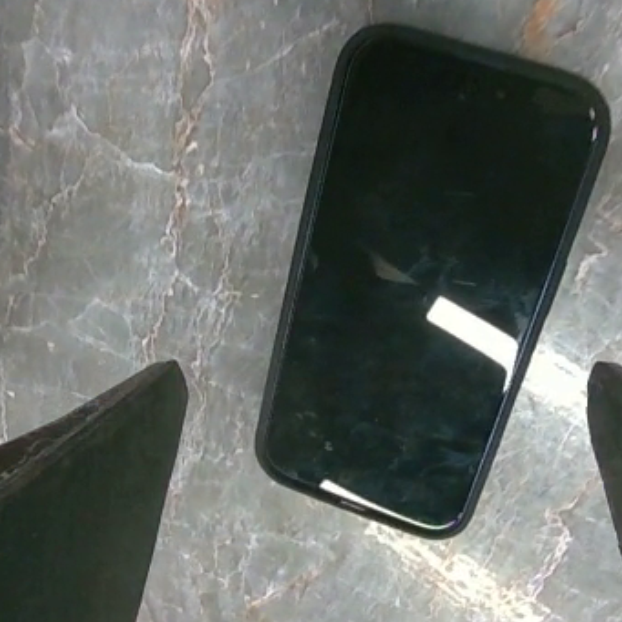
- Tell me whether the black phone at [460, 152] sits left of the fingers. Return a boolean.
- False
